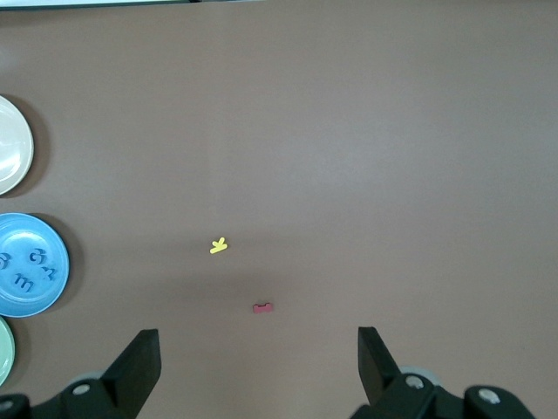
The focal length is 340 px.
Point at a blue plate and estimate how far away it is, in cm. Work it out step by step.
Pixel: (33, 253)
Edge pixels: (34, 216), (34, 313)
Size in the image = 313 − 216 = 97 px
Actual size ≈ 18.3 cm
Distance from the camera = focal length × actual size / size in the image = 340 × 18.3 / 97 = 64.1 cm
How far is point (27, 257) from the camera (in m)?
0.646
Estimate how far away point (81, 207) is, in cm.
64.5
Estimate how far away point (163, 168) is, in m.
0.637
